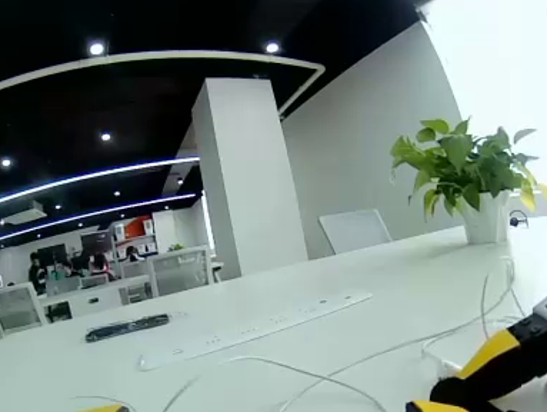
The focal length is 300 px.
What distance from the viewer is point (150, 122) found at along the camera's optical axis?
372.4 centimetres

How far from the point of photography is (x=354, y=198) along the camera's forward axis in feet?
10.268

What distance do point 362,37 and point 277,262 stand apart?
2.501 m

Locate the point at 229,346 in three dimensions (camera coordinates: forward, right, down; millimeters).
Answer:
(287, -46, 145)

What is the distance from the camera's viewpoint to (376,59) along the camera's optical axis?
263.5cm

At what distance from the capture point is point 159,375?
23.0 cm

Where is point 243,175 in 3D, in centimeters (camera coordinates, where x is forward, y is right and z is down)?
(288.4, -28.3, -29.8)

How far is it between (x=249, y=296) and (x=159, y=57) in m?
2.683

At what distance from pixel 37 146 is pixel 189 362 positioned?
437.9cm

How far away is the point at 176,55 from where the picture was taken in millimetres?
2496

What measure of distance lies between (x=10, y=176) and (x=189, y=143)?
9.760 feet

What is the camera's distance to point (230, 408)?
0.529 ft

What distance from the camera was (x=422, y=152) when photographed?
2.414 ft

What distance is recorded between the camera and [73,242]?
4612 millimetres

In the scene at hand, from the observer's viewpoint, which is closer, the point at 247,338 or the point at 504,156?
the point at 247,338

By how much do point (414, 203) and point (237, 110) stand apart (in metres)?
1.915

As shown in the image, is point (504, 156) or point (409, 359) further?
point (504, 156)

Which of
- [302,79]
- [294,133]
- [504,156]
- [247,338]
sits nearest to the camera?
[247,338]

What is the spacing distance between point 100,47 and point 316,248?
330.9cm

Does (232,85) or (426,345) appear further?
(232,85)

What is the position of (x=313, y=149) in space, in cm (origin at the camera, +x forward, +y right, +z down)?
(364.7, 48.6, -70.2)

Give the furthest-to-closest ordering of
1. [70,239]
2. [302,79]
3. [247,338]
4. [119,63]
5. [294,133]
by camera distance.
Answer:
[70,239] → [294,133] → [302,79] → [119,63] → [247,338]

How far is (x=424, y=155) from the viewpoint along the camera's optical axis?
0.728 m
